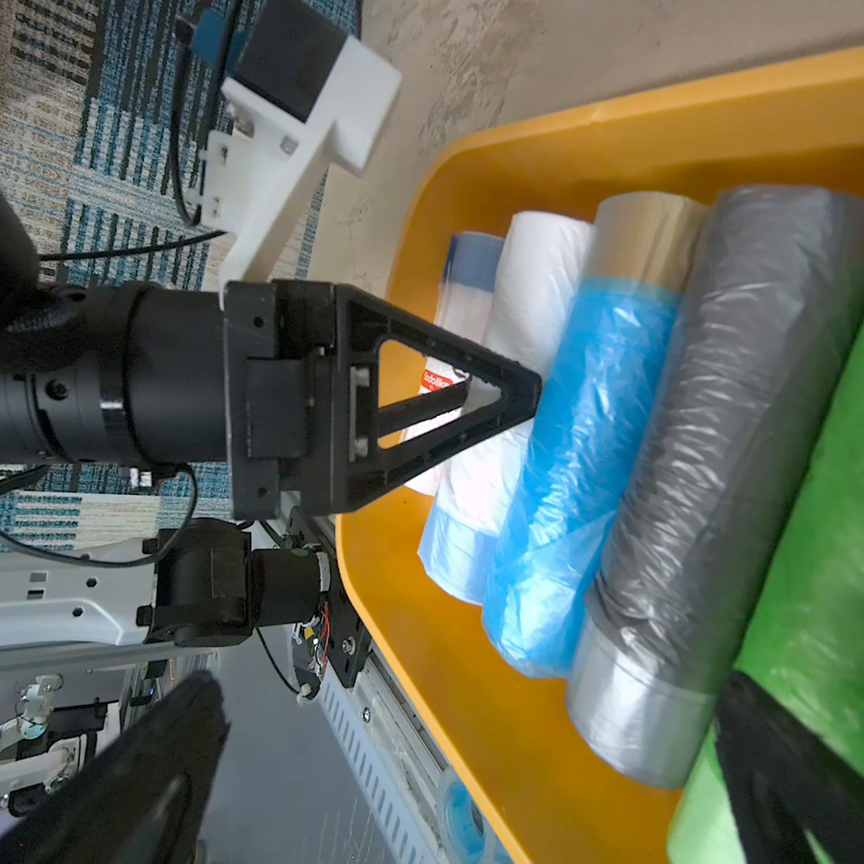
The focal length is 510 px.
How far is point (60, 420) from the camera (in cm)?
15.3
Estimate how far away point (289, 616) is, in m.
0.449
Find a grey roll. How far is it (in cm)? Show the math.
Pixel: (729, 445)
Edges: (594, 752), (821, 187)
Size in the image = √((821 − 594)² + (752 − 187)²) = 609 px
True size ≈ 15.0 cm
Distance = focal length × true size ÷ size in the image = 510 × 15.0 ÷ 609 = 12.6 cm
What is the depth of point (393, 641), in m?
0.258
